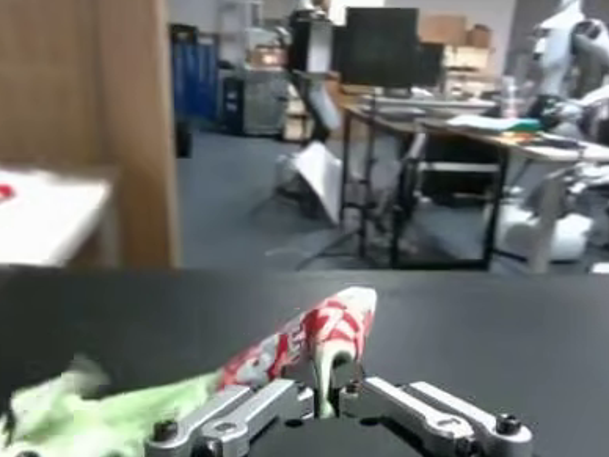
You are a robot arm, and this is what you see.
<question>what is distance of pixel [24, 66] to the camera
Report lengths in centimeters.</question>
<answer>128.5</answer>
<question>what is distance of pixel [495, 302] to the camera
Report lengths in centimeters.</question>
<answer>60.8</answer>
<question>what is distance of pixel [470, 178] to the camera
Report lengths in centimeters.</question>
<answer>424.3</answer>
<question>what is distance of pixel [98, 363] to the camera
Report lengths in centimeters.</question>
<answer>45.0</answer>
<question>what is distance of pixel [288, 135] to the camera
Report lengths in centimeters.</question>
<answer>656.7</answer>
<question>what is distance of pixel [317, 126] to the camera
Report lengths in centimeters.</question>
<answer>409.0</answer>
